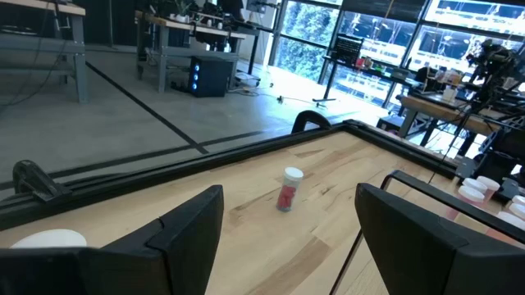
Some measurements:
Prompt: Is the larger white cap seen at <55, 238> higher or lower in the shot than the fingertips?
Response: lower

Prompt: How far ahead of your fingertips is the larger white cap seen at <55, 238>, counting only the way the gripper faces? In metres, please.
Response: 0.061 meters

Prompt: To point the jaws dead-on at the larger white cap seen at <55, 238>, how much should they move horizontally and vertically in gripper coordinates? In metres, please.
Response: 0.163 meters to the left, 0.070 meters down

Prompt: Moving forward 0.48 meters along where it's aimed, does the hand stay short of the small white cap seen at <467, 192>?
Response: no

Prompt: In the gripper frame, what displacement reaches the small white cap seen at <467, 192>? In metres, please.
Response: 0.272 meters to the right, 0.125 meters down, 0.229 meters forward

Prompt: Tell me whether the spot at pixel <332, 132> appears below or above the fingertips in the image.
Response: above

